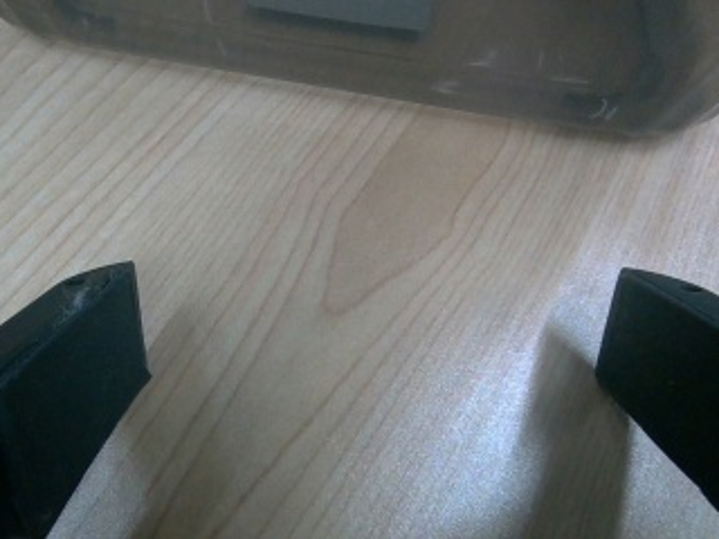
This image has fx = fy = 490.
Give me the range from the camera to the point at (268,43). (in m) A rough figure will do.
About 0.13 meters from the camera.

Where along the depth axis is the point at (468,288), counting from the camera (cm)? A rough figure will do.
Approximately 11 centimeters.

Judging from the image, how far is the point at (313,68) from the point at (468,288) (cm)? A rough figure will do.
Approximately 7 centimeters.

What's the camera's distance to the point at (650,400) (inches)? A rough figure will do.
3 inches, roughly.

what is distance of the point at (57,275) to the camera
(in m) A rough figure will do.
Looks like 0.10 meters.

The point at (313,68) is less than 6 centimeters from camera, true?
no

